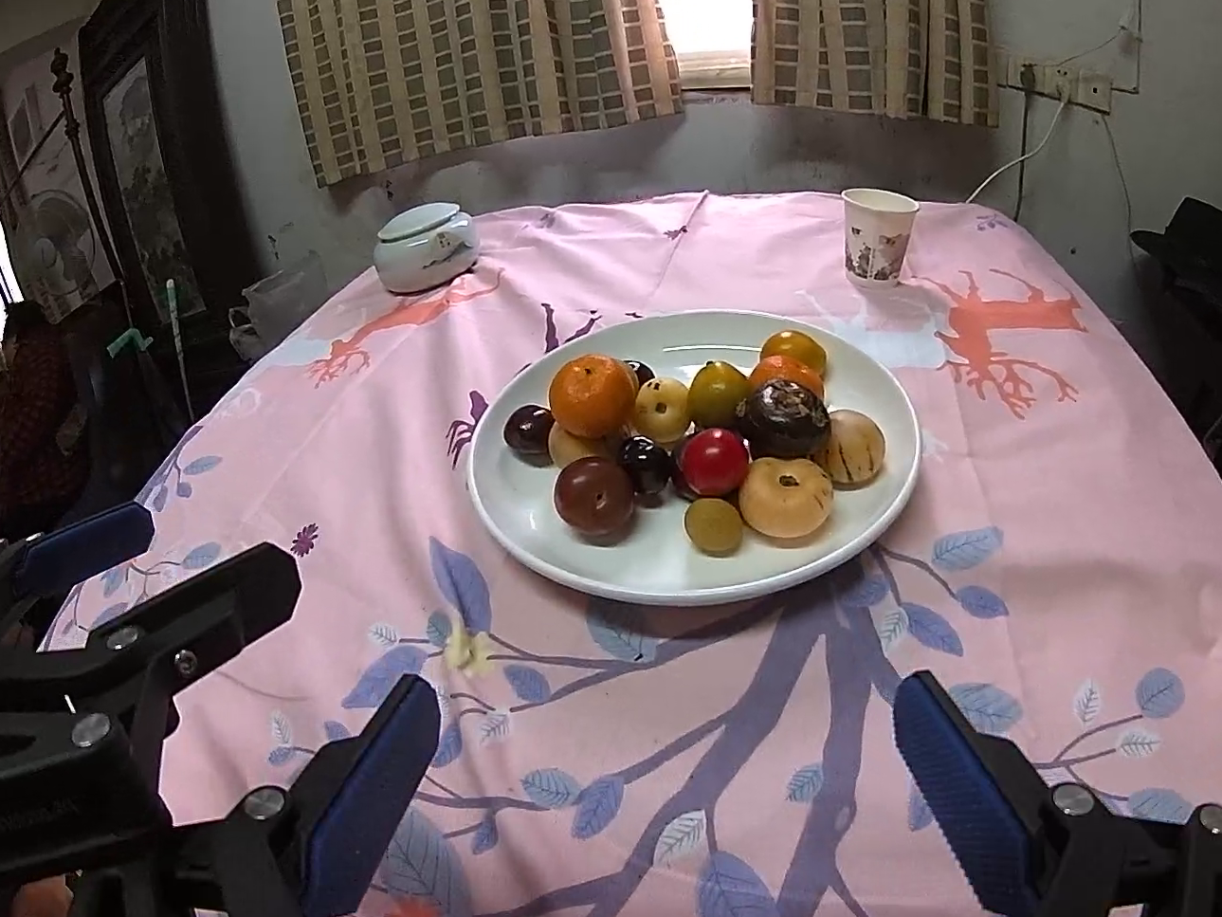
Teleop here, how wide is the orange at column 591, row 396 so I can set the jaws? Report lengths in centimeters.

4.6 cm

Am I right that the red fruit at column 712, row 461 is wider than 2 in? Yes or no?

no

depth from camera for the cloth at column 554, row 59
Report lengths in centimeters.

82.1 cm

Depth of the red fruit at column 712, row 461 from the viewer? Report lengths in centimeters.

27.5 cm

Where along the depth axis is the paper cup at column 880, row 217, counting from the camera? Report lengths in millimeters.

434 mm

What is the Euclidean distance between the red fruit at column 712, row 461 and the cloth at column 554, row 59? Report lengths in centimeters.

101.9 cm

